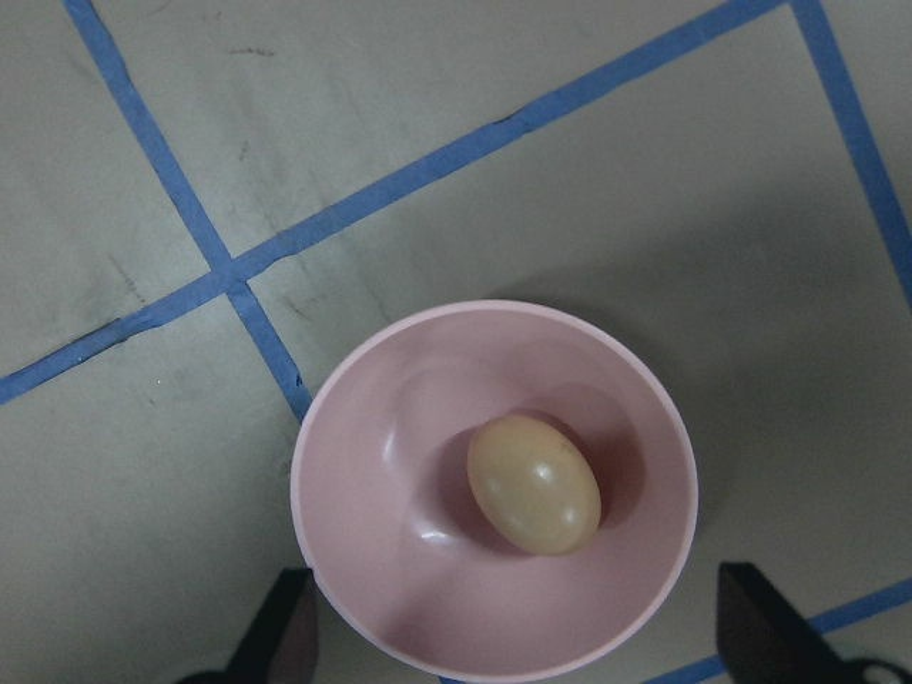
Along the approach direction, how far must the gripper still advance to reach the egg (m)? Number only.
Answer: 0.079
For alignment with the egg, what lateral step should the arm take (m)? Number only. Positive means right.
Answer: 0.014
